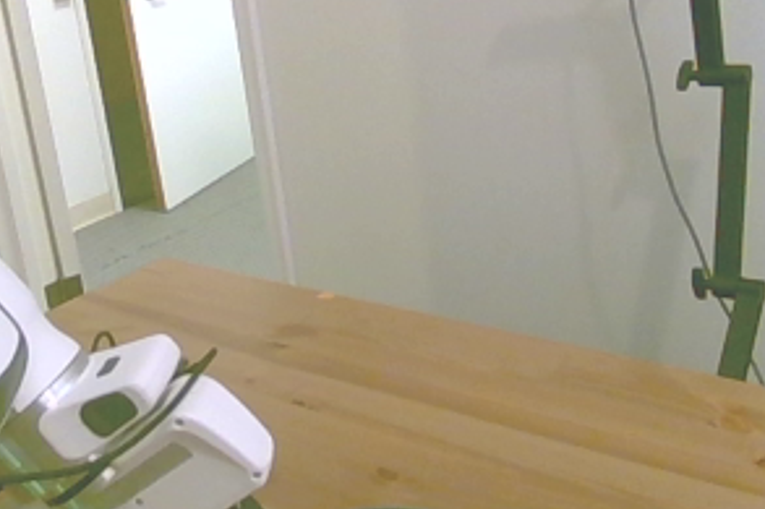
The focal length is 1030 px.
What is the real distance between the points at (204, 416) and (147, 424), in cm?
3.3
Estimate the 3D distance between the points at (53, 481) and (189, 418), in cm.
8.6
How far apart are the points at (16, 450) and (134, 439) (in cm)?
6.6
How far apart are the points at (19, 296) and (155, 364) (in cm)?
9.0
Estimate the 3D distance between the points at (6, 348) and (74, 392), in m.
0.067
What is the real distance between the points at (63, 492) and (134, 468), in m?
0.043
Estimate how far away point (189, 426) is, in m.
0.589
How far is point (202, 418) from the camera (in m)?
0.586
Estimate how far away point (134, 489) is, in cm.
61.1
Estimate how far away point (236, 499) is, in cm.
61.4
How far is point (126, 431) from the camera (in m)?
0.590
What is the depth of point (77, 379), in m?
0.602
